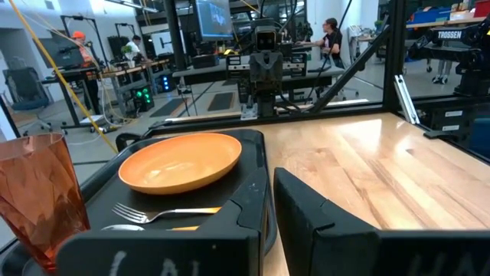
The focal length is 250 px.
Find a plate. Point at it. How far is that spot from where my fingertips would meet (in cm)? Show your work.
Where the fingertips would meet: pixel (270, 184), depth ≈ 11.0 cm
Plate: pixel (180, 160), depth ≈ 58.3 cm
Forward = object depth - fingertip depth = 58.3 - 11.0 = 47.3 cm
Right of the fingertips ≈ -16.7 cm
Down from the fingertips ≈ 2.7 cm
Straight-line distance = √(forward² + right² + down²) = √(47.3² + (-16.7)² + 2.7²) = 50.2 cm
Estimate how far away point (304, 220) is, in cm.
6.6
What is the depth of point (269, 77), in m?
0.562
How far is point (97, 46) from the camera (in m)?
4.655
